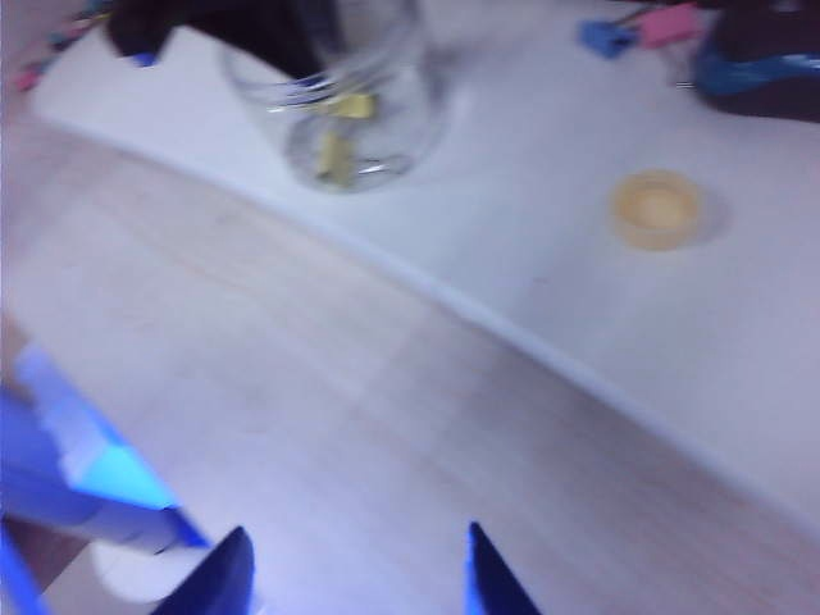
How much approach distance remains between the fingertips and the box at (386, 128)? Give it in centimeters. Digits only.
26.2

